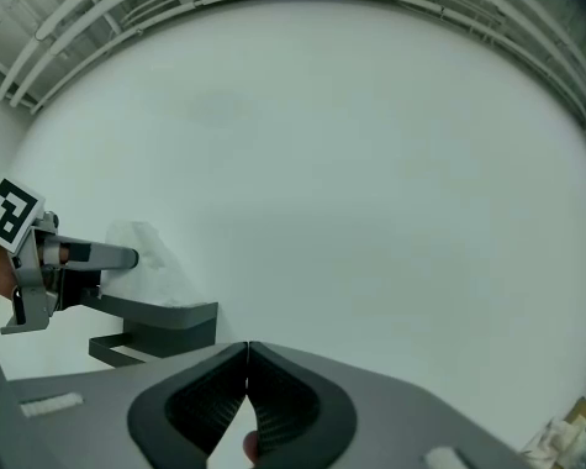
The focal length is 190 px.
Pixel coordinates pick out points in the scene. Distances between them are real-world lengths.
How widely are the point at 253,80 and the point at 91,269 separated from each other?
0.447 meters

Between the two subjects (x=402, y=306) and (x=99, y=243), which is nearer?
(x=99, y=243)

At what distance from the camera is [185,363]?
0.203 feet

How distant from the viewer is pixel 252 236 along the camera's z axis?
0.266m

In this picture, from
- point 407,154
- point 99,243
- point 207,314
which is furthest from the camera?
point 407,154

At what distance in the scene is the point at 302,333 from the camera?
246mm

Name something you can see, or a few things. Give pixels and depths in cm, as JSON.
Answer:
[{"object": "holder", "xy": [162, 320], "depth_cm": 15.0}]

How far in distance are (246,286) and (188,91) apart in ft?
1.462

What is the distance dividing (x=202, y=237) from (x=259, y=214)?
0.308ft

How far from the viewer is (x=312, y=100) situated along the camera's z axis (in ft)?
1.061

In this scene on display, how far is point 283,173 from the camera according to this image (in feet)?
0.941

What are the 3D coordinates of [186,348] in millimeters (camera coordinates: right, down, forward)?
(-159, 178, 225)

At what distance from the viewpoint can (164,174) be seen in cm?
27.6

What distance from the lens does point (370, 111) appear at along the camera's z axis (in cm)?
32.2

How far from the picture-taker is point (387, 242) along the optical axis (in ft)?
0.916

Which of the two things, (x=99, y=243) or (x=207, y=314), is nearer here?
(x=99, y=243)

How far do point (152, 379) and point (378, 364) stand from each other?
31.0cm

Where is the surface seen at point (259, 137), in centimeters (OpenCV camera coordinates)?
(-5.1, -16.5, 29.8)
